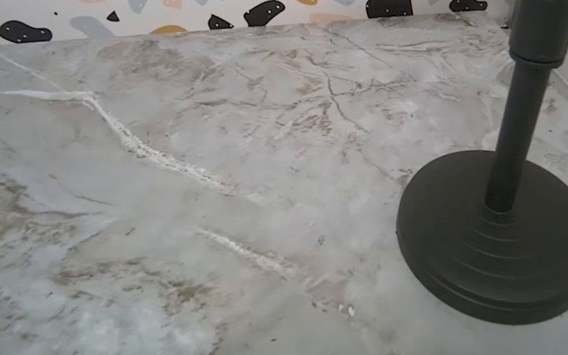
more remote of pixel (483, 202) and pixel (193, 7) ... pixel (193, 7)
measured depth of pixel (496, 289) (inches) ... 8
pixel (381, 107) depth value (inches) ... 13
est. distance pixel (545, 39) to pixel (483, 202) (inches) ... 4
